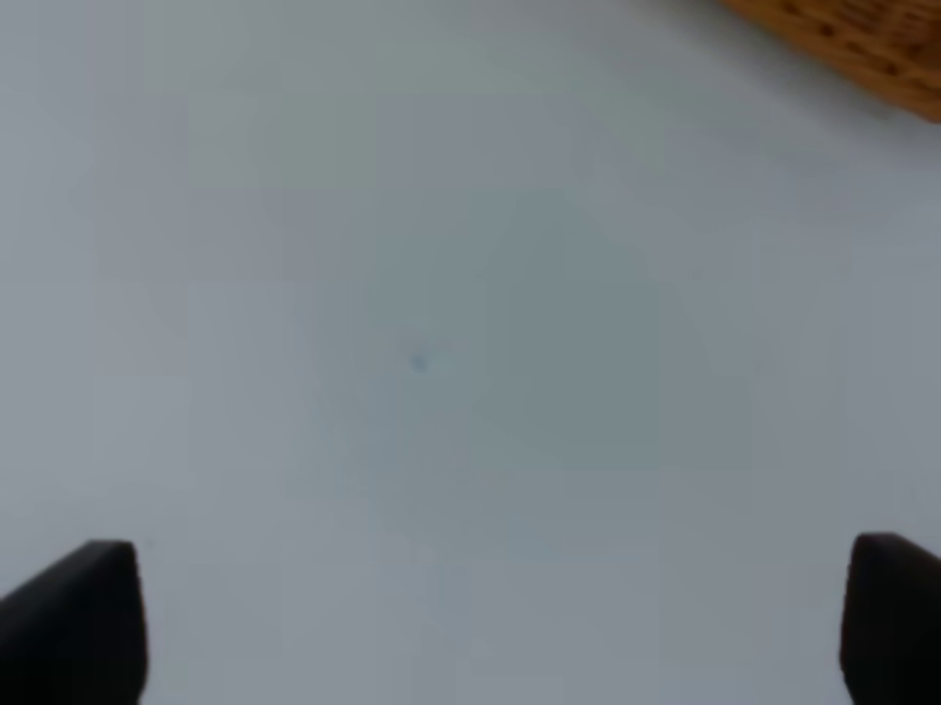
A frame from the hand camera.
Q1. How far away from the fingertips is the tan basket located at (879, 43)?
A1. 11.0 in.

